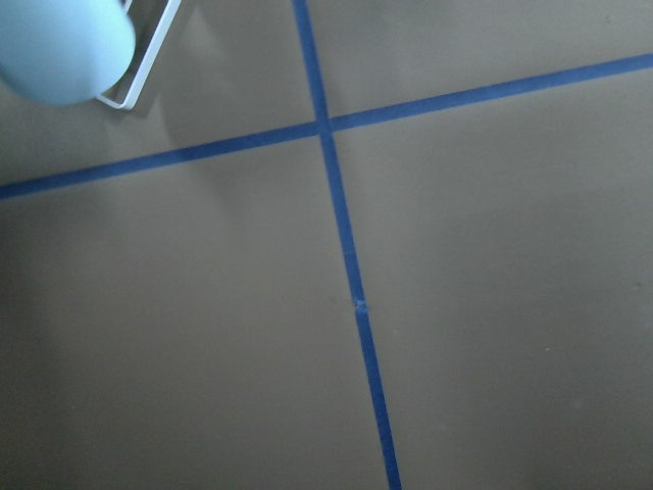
Okay, the spot at pixel (16,53) versus the spot at pixel (325,313): which one's closer to the camera?
Answer: spot at pixel (16,53)
What's the distance from my viewpoint to the spot at pixel (67,323)? (Unit: cm) Leave out the unit.
Answer: 36.4
Report the depth value at the spot at pixel (100,405). (Unit: cm) Leave out the unit.
Answer: 37.5
Quick one: depth of the spot at pixel (579,197)? (Unit: cm) Leave out the unit.
Answer: 34.4
Compute the depth of the spot at pixel (568,238) in camera coordinates. (Unit: cm) Leave out the unit.
Answer: 34.9
What is the depth value of the spot at pixel (289,460)? (Unit: cm) Leave out the unit.
Answer: 38.1
